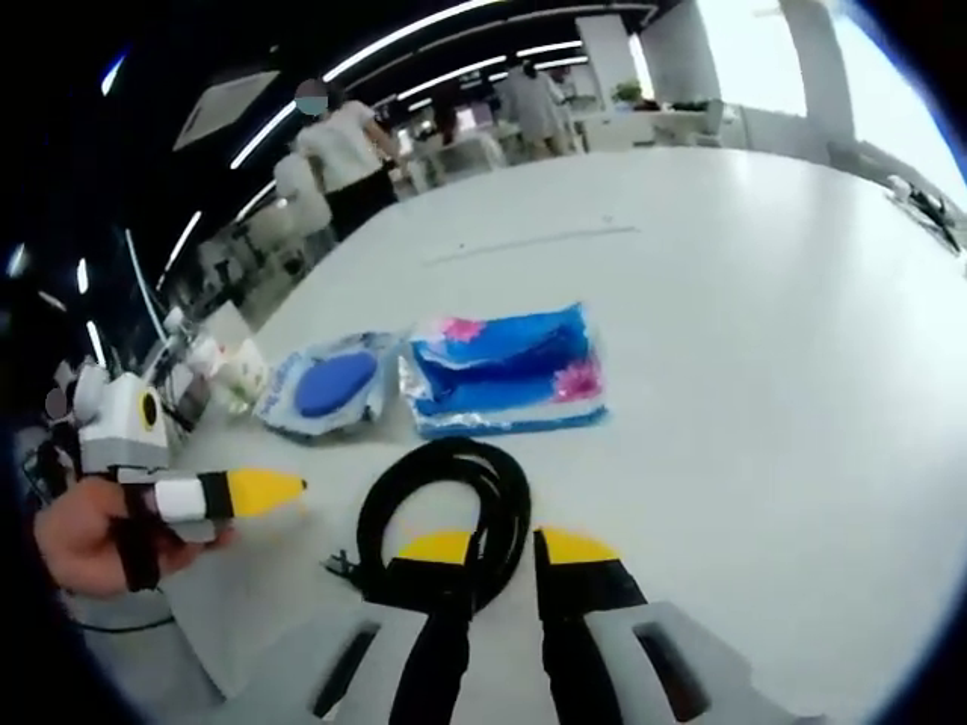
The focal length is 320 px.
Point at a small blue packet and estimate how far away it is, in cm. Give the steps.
Position in the image: (519, 373)
Edge pixels: (400, 384), (597, 363)
Size in the image = sqrt((597 - 400)^2 + (384 - 363)^2) = 198 px
True size ≈ 13.3 cm
Depth = focal length * true size / size in the image = 320 * 13.3 / 198 = 21.5 cm
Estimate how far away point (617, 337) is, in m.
0.215
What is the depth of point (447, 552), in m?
0.082
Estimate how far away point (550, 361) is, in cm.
20.1
